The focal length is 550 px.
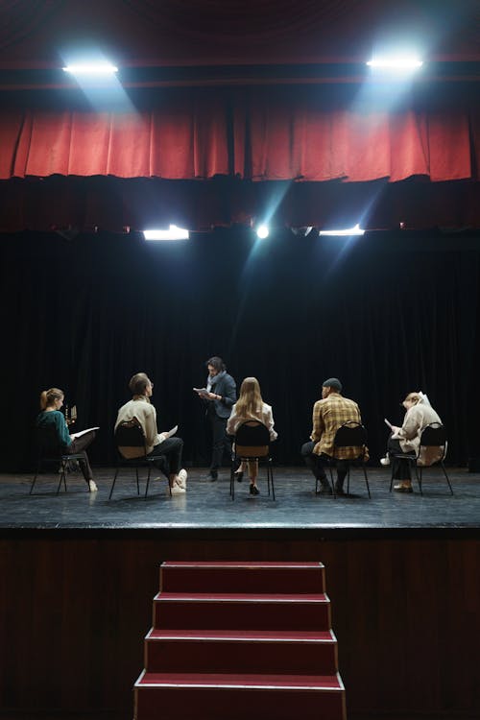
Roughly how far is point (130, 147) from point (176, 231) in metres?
4.31

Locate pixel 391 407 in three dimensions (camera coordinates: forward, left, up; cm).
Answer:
(876, -239, -75)

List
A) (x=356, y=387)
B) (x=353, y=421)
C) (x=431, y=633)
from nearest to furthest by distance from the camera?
(x=431, y=633) → (x=353, y=421) → (x=356, y=387)

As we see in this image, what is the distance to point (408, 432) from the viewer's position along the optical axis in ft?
18.4

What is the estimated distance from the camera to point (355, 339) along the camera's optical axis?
8.92 m

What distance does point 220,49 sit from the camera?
11.3 feet

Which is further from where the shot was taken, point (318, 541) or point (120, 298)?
point (120, 298)

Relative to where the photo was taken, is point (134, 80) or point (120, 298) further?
point (120, 298)

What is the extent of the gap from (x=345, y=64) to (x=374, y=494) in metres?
3.80

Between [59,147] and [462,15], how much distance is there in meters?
2.74

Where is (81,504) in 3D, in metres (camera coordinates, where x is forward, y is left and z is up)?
(4.92, 1.41, -1.28)

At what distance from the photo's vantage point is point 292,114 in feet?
13.1

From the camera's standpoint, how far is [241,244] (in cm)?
867

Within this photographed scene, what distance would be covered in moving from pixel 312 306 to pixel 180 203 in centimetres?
431

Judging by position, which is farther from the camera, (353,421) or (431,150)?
(353,421)

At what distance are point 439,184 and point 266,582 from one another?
3542 millimetres

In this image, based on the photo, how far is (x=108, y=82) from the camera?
381 centimetres

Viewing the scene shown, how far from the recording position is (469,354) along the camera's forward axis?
27.7 ft

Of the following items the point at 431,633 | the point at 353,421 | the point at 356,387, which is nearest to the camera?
the point at 431,633

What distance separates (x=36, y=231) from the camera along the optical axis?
28.0 feet

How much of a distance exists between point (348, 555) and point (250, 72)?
329 cm

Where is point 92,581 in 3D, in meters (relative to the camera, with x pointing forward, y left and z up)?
(3.56, 0.95, -1.42)

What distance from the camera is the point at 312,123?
399cm
